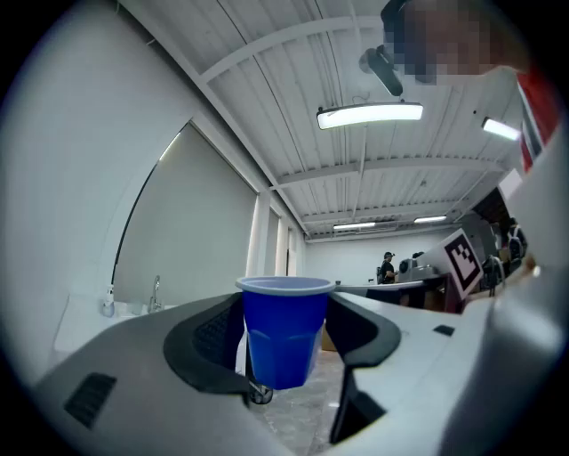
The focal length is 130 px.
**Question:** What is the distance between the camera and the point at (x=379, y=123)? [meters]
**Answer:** The camera is 1.242 meters from the point at (x=379, y=123).

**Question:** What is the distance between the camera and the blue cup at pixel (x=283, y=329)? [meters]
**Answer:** The camera is 0.065 meters from the blue cup at pixel (x=283, y=329).

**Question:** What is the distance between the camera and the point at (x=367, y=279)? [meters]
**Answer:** The camera is 3.764 meters from the point at (x=367, y=279).

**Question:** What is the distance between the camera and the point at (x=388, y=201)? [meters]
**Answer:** The camera is 2.874 meters from the point at (x=388, y=201).

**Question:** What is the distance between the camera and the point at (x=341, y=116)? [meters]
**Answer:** The camera is 1.056 meters from the point at (x=341, y=116).

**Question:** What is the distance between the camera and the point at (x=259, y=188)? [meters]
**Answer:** The camera is 2.233 meters from the point at (x=259, y=188).

